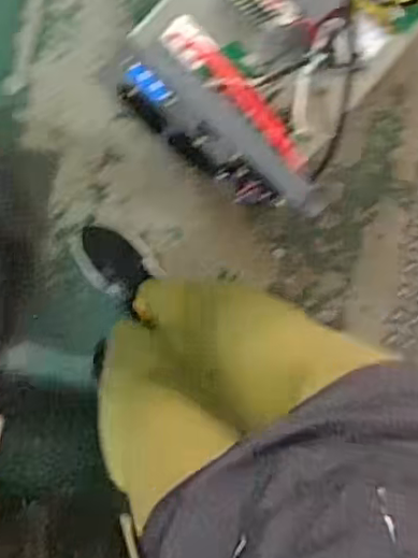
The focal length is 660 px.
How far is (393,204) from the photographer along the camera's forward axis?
1.315 m

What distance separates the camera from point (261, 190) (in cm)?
78.5

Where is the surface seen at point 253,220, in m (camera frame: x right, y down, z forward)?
(0.083, -0.114, 1.266)

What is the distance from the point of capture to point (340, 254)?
1324mm

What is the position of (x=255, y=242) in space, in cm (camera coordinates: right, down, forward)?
(8.7, -7.4, 127.6)

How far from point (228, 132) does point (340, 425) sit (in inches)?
13.10

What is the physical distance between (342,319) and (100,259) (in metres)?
0.489

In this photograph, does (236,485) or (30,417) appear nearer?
(236,485)

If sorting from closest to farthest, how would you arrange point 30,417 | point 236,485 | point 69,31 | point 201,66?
point 236,485, point 201,66, point 69,31, point 30,417

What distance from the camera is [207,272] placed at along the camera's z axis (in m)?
1.278

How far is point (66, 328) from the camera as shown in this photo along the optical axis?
1237mm

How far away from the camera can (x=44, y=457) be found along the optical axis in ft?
4.034

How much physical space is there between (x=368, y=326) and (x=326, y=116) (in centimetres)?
58.6

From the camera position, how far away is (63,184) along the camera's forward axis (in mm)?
1192

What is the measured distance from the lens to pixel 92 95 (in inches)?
45.13

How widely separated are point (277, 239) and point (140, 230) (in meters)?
0.266

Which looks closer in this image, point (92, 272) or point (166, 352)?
point (166, 352)

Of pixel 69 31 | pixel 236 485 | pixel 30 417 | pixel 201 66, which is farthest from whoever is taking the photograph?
pixel 30 417

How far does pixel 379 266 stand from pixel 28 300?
68.2 cm

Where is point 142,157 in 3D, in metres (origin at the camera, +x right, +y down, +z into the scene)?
(-0.124, -0.226, 1.198)

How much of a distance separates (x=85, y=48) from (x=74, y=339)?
0.533 m

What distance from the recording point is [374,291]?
1.344 meters

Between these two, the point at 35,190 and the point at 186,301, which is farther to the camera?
the point at 35,190
